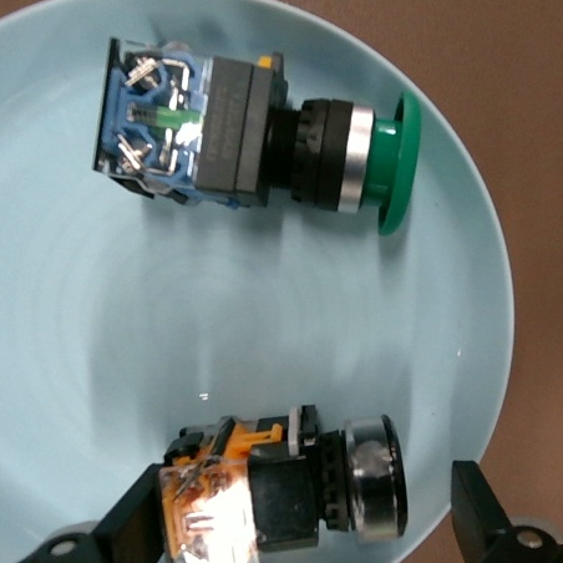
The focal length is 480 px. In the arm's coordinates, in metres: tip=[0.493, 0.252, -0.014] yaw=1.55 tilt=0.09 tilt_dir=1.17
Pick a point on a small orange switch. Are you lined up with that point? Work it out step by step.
Small orange switch: at (280, 490)
Spot straight below the gripper: (314, 472)
Gap right in the image ≈ -0.009 m
Gap up in the image ≈ 0.013 m (measured in the arm's xy plane; from this camera angle, the point appears below the landing spot)
Image right, in the arm's axes = (cos(yaw), sin(yaw)) = (cos(1.55), sin(1.55)) = (0.021, 1.000)
Image up, in the arm's axes = (-sin(yaw), cos(yaw)) = (-1.000, 0.021)
Move = gap right * image right + gap up * image up = -0.009 * (0.021, 1.000) + 0.013 * (-1.000, 0.021) = (-0.013, -0.009) m
New position = tip + move = (0.493, 0.252) + (-0.013, -0.009) = (0.480, 0.243) m
Length of the move = sqrt((-0.013)^2 + (-0.009)^2) = 0.016 m
Lined up (within 0.02 m)? 0.016 < 0.02, so yes
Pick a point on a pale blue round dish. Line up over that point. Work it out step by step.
Pale blue round dish: at (31, 348)
Spot straight below the gripper: (314, 472)
Gap right in the image ≈ -0.084 m
Gap up in the image ≈ 0.048 m
Image right, in the arm's axes = (cos(yaw), sin(yaw)) = (cos(1.55), sin(1.55)) = (0.021, 1.000)
Image up, in the arm's axes = (-sin(yaw), cos(yaw)) = (-1.000, 0.021)
Move = gap right * image right + gap up * image up = -0.084 * (0.021, 1.000) + 0.048 * (-1.000, 0.021) = (-0.050, -0.083) m
New position = tip + move = (0.493, 0.252) + (-0.050, -0.083) = (0.443, 0.169) m
Length of the move = sqrt((-0.050)^2 + (-0.083)^2) = 0.097 m
Lined up before moving (within 0.02 m)? 0.097 >= 0.02, so no
